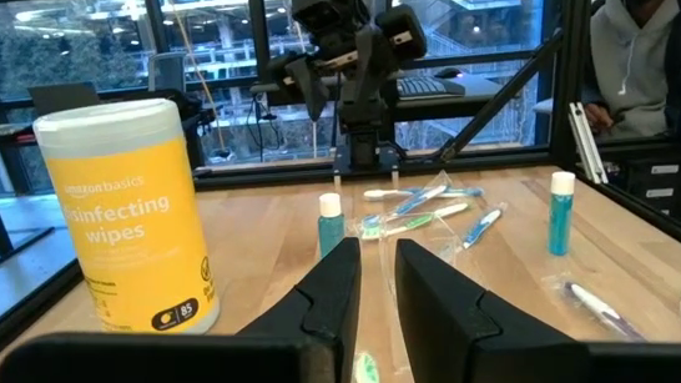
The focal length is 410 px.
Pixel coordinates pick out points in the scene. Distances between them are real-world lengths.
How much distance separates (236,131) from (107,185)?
3157mm

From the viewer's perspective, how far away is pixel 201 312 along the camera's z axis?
37.5 centimetres

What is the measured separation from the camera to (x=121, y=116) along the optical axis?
0.295 m

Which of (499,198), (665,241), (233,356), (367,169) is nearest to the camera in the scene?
(233,356)

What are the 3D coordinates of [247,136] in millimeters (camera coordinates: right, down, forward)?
(-775, -458, 3356)

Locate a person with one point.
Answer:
(659, 44)

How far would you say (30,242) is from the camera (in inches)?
113.63

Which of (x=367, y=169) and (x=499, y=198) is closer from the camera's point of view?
(x=499, y=198)

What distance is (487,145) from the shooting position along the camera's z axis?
0.882m

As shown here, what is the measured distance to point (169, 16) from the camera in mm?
3265

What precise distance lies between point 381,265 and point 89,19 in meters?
3.799

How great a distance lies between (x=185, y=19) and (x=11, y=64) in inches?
61.52

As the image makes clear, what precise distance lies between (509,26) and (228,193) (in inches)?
130.77

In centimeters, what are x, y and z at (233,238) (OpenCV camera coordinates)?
(-15.2, 6.7, 57.5)

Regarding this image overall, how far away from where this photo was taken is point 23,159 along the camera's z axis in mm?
3517

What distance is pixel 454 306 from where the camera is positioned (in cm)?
6.9

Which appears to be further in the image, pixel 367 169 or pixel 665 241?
pixel 367 169

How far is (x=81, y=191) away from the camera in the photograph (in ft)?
0.982
